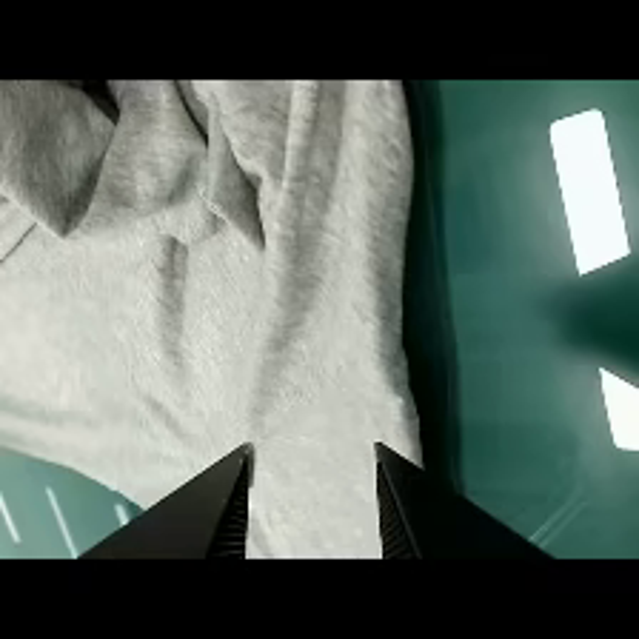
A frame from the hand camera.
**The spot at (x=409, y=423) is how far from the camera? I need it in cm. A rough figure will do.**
22

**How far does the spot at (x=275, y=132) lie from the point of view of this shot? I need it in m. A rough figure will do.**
0.20

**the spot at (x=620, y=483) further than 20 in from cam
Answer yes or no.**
No.

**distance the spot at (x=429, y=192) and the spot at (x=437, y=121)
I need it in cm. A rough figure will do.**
2

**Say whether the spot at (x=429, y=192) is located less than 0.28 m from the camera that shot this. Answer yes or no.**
Yes.

